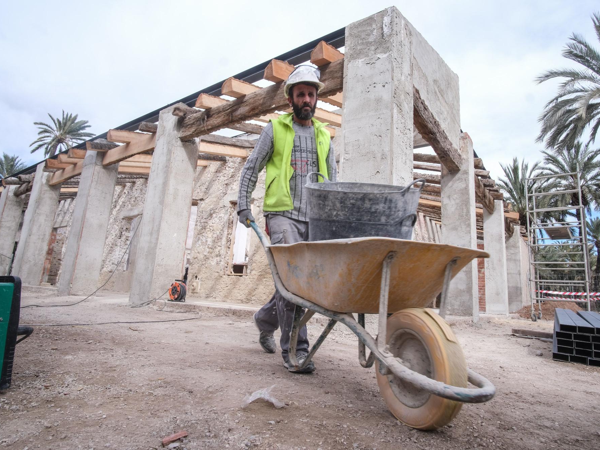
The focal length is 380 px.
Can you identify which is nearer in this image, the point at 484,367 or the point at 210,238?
the point at 484,367

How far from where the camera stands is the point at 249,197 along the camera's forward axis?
2636 mm

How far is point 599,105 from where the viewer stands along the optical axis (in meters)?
10.9

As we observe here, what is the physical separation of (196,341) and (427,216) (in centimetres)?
1007

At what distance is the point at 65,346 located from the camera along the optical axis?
273 centimetres

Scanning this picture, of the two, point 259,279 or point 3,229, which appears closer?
point 259,279

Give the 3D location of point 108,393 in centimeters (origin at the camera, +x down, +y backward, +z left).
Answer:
(78, -180, 89)

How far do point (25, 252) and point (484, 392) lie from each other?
12371 millimetres

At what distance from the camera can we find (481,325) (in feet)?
20.4

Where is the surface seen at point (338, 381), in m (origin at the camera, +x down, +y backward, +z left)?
(0.91, -2.22, -0.23)

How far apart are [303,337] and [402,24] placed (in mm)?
3402

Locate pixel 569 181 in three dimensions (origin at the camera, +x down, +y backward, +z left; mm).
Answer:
(-2026, -17681, -12556)

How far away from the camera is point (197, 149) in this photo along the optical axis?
7.07 metres

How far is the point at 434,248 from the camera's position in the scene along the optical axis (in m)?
1.49

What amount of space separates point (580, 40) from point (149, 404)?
1392 centimetres

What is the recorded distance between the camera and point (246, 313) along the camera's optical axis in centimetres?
512

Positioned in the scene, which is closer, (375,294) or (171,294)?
(375,294)

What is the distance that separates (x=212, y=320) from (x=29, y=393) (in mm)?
2980

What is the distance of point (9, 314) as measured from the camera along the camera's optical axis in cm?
178

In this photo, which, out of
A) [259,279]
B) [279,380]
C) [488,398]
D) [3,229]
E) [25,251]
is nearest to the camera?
[488,398]

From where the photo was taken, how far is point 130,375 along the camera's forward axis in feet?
6.87

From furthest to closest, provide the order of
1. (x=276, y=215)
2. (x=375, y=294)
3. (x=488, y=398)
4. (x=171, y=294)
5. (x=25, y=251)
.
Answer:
(x=25, y=251)
(x=171, y=294)
(x=276, y=215)
(x=375, y=294)
(x=488, y=398)

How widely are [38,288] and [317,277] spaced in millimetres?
10426
